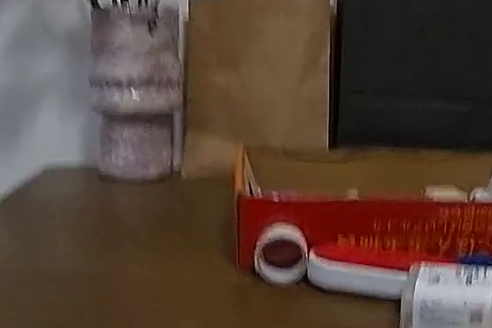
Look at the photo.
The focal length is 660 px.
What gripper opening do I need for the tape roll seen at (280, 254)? 4.7 centimetres.
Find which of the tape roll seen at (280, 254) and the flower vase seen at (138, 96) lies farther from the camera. The flower vase.
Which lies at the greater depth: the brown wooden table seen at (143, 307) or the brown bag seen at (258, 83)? The brown bag.
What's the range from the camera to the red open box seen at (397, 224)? 57.8 centimetres.
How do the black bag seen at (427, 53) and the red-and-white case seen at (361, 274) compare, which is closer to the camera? The red-and-white case.
